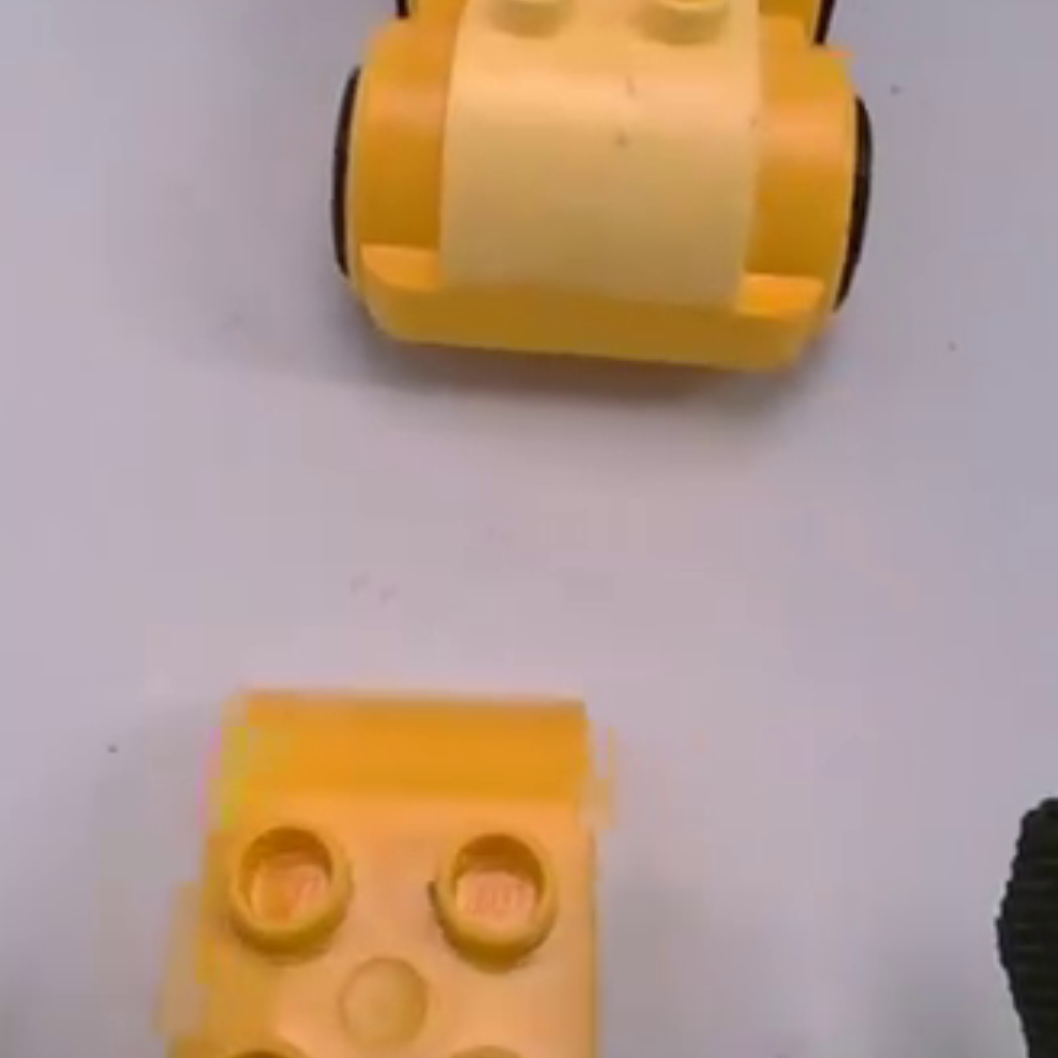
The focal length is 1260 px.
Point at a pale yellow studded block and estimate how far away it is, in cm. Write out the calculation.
Location: (606, 49)
Edges: (461, 15), (756, 30)
Apparent size = √((756 - 461)² + (30 - 15)²) = 295 px
Real size ≈ 3.1 cm
Distance from the camera = focal length × real size / apparent size = 1260 × 3.1 / 295 = 13.2 cm
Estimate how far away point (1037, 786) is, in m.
0.12
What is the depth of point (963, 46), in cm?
19.3
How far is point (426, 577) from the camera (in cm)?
13.9
